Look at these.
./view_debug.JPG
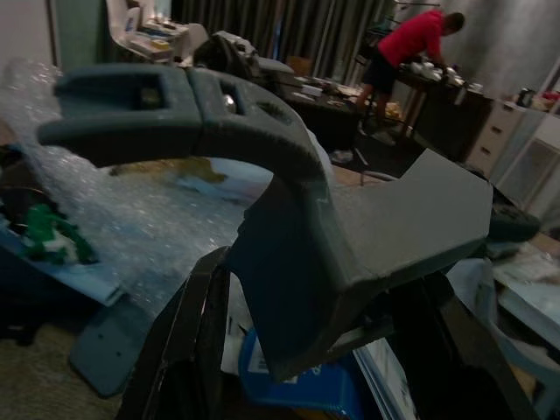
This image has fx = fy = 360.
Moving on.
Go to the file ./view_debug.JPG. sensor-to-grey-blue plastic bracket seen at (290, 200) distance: 0.07 m
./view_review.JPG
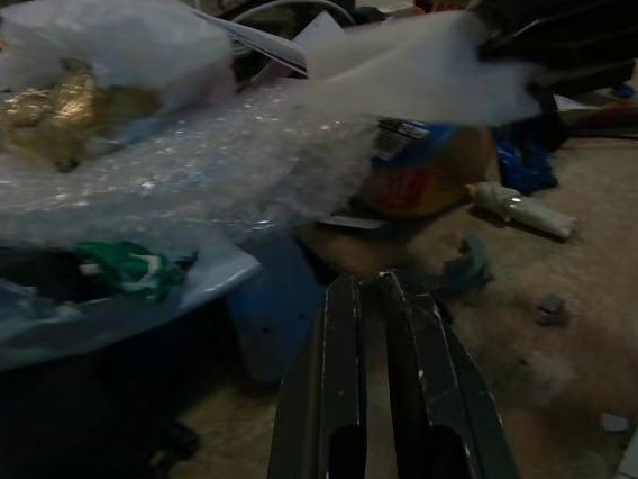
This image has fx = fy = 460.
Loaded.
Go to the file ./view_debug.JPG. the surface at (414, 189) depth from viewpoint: 0.09 m
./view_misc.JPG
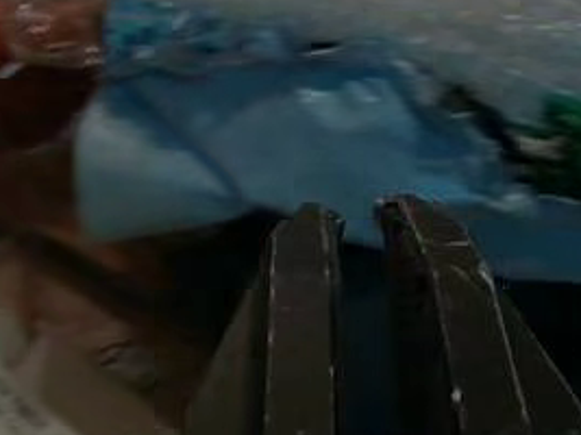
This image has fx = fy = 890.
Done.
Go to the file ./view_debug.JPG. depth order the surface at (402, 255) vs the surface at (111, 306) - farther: The surface at (111, 306)
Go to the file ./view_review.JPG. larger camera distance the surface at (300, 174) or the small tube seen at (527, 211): The small tube seen at (527, 211)
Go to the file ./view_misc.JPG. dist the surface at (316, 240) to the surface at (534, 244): 0.11 m
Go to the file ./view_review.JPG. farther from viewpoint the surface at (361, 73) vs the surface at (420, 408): The surface at (361, 73)
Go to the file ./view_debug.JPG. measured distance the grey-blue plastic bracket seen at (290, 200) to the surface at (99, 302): 0.20 m
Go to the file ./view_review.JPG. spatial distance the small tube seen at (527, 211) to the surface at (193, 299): 0.25 m
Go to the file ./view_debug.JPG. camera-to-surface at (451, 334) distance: 0.07 m
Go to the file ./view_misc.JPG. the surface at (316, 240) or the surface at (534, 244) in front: The surface at (316, 240)
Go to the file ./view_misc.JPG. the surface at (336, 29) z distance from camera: 0.21 m
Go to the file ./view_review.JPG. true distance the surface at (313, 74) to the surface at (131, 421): 0.19 m
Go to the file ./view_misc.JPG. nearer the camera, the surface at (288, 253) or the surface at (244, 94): The surface at (288, 253)
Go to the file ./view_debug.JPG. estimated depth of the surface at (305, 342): 0.08 m
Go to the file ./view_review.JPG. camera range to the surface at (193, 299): 0.19 m
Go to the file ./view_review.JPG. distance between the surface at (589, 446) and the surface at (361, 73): 0.19 m
